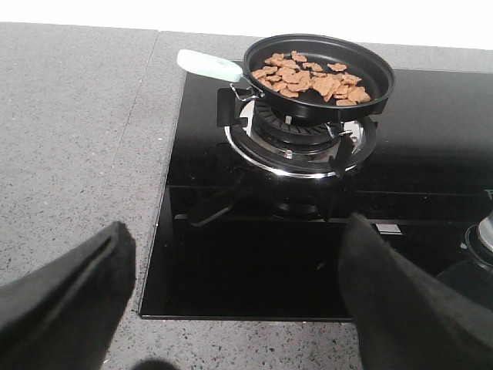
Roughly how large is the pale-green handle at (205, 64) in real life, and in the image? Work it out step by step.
Real size ~ 6.3 cm
Edge pixels: (177, 58), (242, 74)
Size in the image = sqrt((242 - 177)**2 + (74 - 58)**2) = 67 px
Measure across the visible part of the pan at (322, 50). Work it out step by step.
Real size ~ 21.9 cm
Edge pixels: (177, 55), (391, 90)
Size in the image = sqrt((391 - 177)**2 + (90 - 55)**2) = 217 px
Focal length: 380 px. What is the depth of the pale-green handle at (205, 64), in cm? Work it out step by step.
Distance = focal length * real size / size in the image = 380 * 6.3 / 67 = 35.7 cm
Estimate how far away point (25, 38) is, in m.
0.604
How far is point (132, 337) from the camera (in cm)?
27.9
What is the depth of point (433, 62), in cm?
64.3
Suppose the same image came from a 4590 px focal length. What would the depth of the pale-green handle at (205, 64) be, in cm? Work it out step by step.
Distance = focal length * real size / size in the image = 4590 * 6.3 / 67 = 431.6 cm
